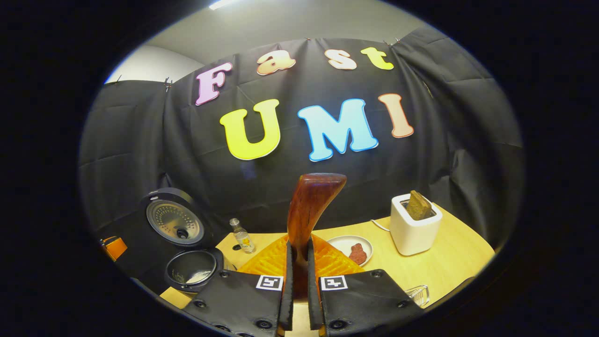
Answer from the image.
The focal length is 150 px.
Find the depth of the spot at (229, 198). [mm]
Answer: Approximately 766 millimetres.
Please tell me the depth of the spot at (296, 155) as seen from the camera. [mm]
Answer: Approximately 752 millimetres.
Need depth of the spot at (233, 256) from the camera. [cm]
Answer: Approximately 53.7 centimetres.
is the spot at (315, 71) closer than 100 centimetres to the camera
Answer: Yes.
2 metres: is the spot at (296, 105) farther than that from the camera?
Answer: No.
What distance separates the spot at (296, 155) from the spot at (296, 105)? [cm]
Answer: Approximately 30.8 centimetres.
